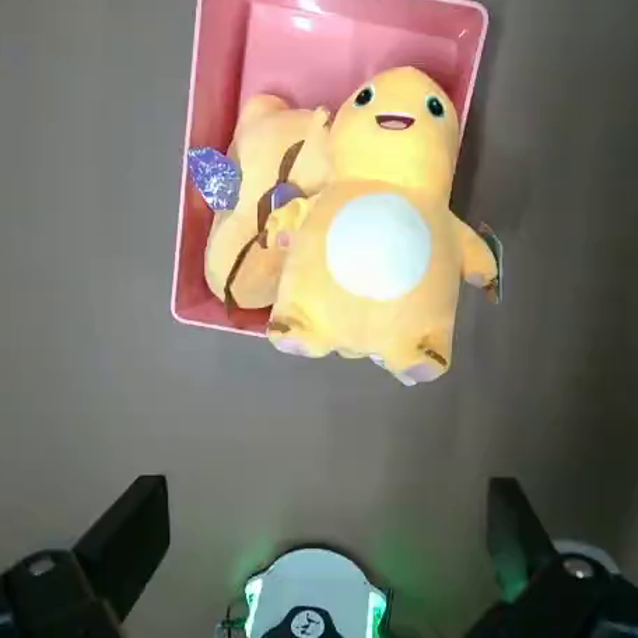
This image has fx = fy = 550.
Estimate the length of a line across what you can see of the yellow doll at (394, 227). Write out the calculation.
Actual size ≈ 21.9 cm
Edges: (323, 355), (457, 118)
Size in the image = √((457 - 323)² + (355 - 118)²) = 272 px
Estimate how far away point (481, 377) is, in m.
0.635
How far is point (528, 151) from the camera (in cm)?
56.6
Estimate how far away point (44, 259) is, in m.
0.621
